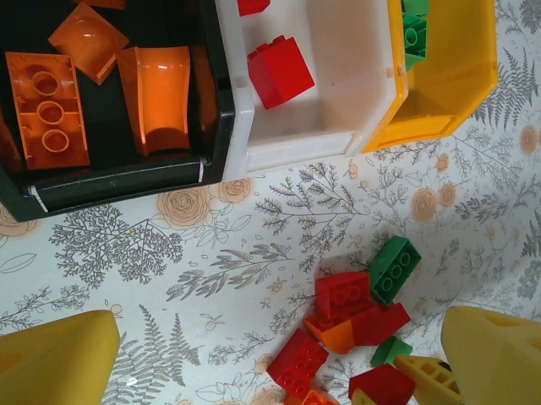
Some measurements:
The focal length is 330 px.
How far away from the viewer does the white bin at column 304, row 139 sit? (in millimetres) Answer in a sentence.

The range from the camera to the white bin at column 304, row 139 is 239 millimeters.

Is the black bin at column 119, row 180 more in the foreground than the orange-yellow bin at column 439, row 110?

yes

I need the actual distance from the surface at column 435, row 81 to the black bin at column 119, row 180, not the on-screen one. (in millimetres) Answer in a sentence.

The 3D distance between the surface at column 435, row 81 and the black bin at column 119, row 180 comes to 297 millimeters.

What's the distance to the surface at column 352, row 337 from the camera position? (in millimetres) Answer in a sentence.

Relative to the camera, the surface at column 352, row 337 sits at a depth of 293 millimeters.

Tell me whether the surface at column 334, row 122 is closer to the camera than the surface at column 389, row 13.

no

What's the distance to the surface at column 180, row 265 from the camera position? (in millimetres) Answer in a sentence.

In this image, the depth of the surface at column 180, row 265 is roughly 252 millimeters.

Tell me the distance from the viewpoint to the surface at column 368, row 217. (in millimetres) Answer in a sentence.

The surface at column 368, row 217 is at a depth of 330 millimeters.

